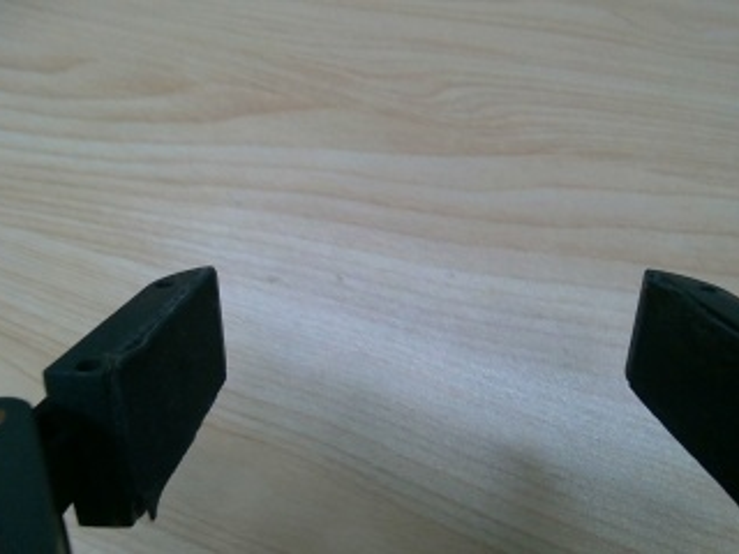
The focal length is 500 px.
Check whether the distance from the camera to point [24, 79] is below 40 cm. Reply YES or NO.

YES

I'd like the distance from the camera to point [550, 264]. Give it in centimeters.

15.3 cm

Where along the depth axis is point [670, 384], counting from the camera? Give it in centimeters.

8.3 cm

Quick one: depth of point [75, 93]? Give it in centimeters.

20.3 cm

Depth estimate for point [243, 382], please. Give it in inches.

5.4 in

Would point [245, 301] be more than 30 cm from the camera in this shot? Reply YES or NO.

NO

